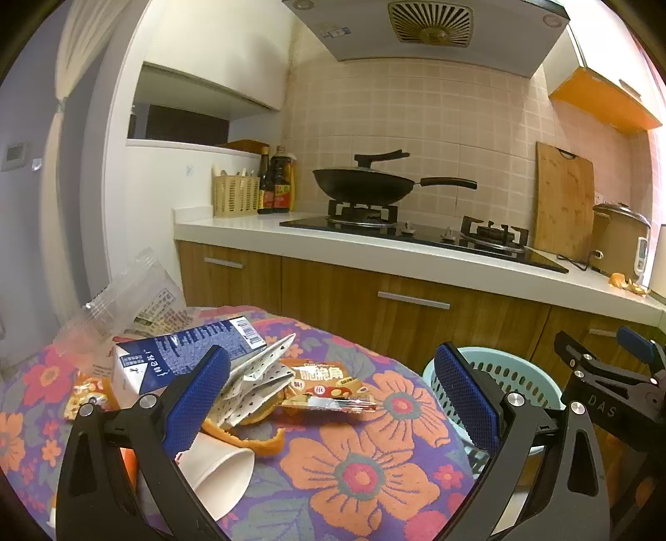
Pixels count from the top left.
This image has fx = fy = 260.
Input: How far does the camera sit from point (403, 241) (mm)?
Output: ~527 millimeters
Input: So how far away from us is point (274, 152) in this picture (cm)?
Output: ~111.2 centimeters
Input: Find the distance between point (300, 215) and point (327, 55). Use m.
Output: ~0.834 meters
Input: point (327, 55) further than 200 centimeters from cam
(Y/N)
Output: N
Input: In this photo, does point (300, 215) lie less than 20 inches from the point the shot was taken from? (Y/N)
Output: N
